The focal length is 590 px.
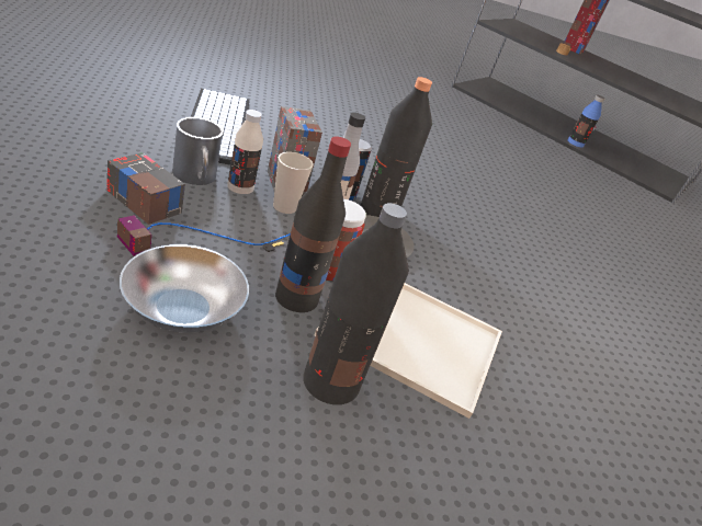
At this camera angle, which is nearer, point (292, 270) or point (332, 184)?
point (332, 184)

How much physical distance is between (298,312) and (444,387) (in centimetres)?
26.7

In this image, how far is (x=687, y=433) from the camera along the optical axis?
1005mm

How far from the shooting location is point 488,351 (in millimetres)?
1032

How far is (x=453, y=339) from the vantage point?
3.386ft

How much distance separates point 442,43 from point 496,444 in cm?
222.5

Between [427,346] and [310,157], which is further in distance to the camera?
[310,157]

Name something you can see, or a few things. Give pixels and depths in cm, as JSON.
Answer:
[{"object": "mug", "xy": [196, 151], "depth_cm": 116.2}, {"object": "bottle", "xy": [399, 150], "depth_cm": 118.0}]

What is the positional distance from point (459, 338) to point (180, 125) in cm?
69.1

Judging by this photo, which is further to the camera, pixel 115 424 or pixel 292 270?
pixel 292 270

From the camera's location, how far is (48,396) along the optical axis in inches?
29.03

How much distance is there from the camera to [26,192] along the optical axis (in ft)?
3.42

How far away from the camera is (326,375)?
0.82 metres

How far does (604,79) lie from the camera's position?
1.86m

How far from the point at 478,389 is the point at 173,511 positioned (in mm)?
491

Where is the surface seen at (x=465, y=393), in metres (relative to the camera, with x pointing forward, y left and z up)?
(0.933, -0.182, -0.208)

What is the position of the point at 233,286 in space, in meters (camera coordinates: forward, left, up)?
(0.947, 0.190, -0.038)

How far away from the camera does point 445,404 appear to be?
90.4 cm
